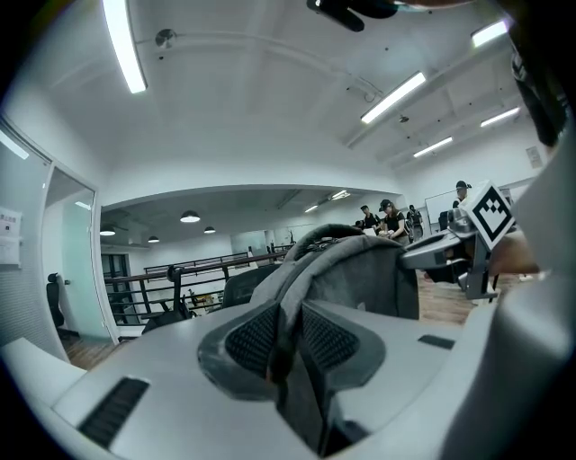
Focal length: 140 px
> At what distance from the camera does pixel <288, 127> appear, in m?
About 2.575 meters.
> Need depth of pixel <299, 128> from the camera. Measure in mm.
About 2689 millimeters.
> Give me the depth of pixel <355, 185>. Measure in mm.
About 3058 millimeters.
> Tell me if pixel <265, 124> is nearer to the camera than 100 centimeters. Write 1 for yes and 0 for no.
0
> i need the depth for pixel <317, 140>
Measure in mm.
About 2845 millimeters.
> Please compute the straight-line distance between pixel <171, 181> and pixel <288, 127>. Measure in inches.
About 101.1 inches.
